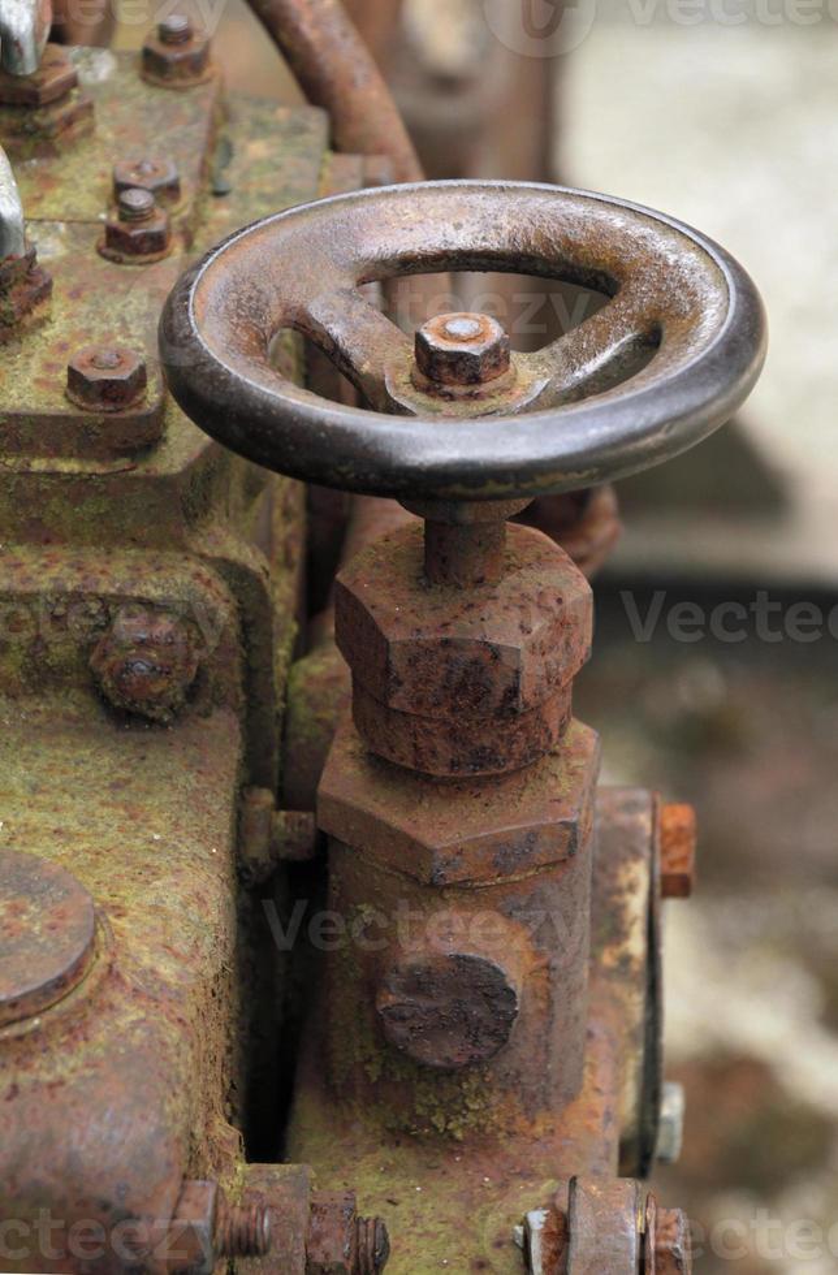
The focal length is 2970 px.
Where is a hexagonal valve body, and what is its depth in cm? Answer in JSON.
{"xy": [469, 804], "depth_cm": 59.1}
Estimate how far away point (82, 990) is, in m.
0.528
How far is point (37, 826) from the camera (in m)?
0.577
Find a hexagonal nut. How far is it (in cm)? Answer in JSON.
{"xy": [461, 828], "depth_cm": 58.6}
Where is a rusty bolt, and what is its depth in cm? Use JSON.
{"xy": [446, 1008], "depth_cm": 59.5}
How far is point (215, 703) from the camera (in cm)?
62.5
